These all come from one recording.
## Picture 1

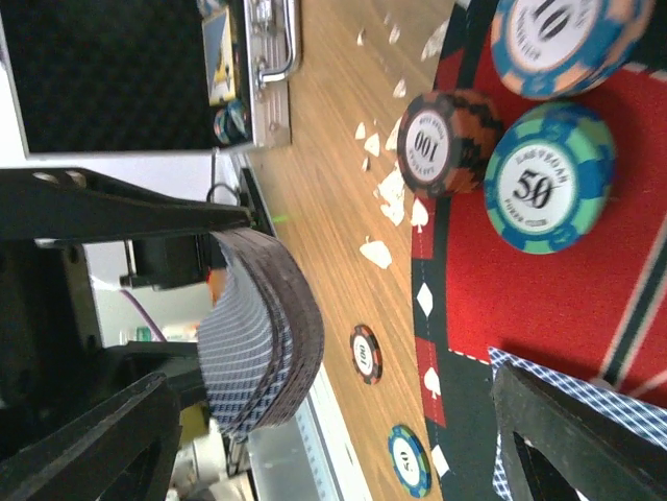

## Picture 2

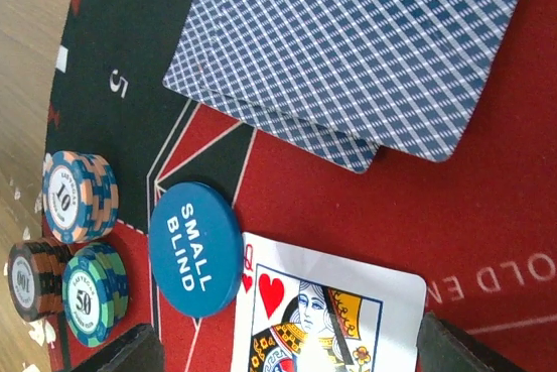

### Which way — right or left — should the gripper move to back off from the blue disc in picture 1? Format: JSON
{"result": "left"}

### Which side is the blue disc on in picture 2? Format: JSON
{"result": "left"}

